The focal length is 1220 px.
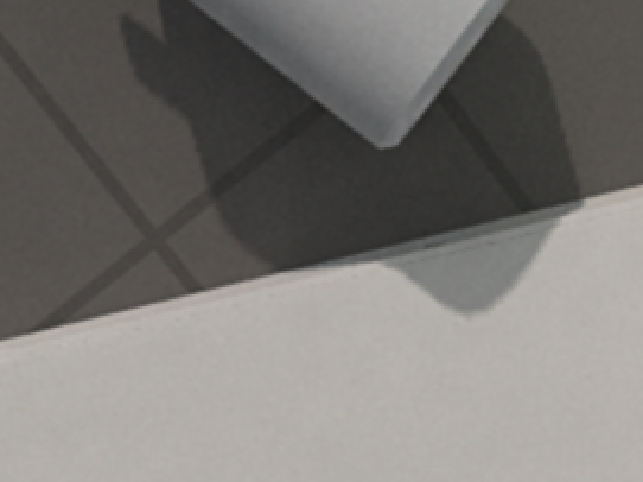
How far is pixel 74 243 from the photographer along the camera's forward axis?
0.17 metres

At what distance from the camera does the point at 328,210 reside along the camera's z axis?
0.16 metres

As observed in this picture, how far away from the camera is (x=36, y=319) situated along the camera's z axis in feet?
0.55

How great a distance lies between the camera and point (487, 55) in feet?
0.52
